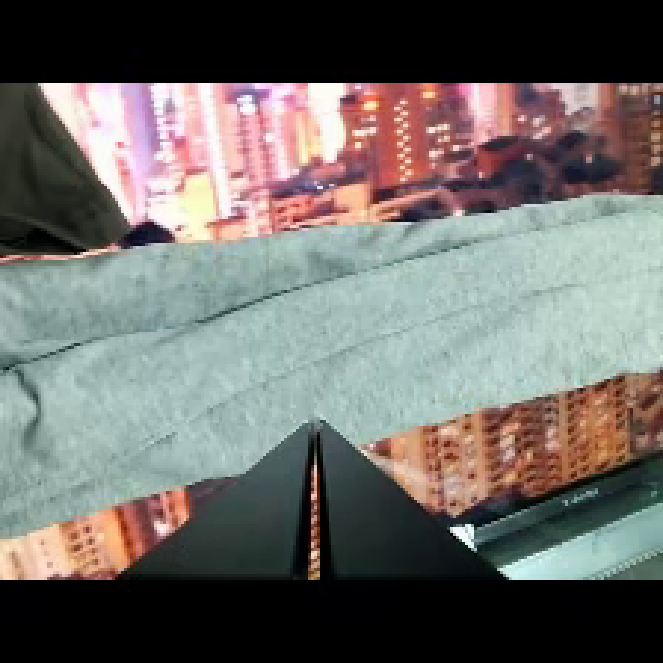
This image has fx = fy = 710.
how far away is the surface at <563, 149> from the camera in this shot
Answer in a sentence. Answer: From the viewpoint of this photo, the surface at <563, 149> is 15.7 in away.
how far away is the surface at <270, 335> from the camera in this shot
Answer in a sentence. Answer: From the viewpoint of this photo, the surface at <270, 335> is 13.1 in away.
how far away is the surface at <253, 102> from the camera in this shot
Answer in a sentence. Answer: From the viewpoint of this photo, the surface at <253, 102> is 13.0 in away.
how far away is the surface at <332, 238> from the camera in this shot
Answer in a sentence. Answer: From the viewpoint of this photo, the surface at <332, 238> is 13.7 in away.
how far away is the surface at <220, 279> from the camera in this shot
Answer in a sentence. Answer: From the viewpoint of this photo, the surface at <220, 279> is 13.0 in away.
